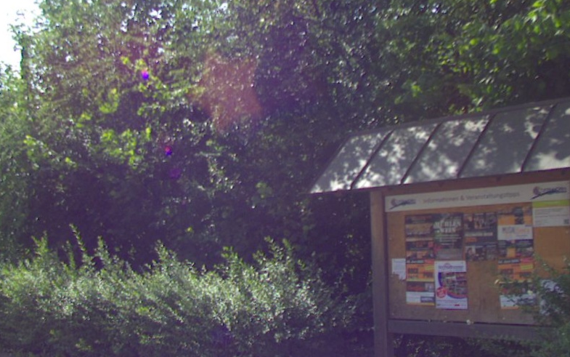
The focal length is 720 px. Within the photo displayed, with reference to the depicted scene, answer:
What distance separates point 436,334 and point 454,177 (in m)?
1.57

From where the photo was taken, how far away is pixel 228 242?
10241 mm

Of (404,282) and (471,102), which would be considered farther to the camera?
(471,102)

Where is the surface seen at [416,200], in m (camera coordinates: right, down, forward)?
(1.21, 0.21, 7.03)

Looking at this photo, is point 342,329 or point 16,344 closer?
point 342,329

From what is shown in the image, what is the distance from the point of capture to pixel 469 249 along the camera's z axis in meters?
6.70

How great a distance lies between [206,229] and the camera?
33.8 ft

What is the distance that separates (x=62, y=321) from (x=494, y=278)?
4.63m

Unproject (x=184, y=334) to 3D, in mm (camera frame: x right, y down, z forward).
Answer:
(-961, 1449, 6838)

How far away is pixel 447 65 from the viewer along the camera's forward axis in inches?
421

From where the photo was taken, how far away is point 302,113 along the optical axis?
30.5 ft

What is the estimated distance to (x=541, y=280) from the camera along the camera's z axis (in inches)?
249

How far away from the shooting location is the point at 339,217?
8.77 m

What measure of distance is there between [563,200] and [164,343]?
384 cm

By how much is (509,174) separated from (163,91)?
280 inches

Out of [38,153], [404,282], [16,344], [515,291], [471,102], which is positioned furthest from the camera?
[38,153]

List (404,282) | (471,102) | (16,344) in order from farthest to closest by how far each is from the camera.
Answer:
(16,344) > (471,102) > (404,282)

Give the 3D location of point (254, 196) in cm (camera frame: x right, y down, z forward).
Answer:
(-45, 25, 1034)

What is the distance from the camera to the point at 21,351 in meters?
8.47

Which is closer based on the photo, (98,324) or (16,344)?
(98,324)

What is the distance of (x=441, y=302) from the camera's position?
268 inches

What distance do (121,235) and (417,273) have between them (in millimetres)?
6050

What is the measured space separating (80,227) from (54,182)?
102cm
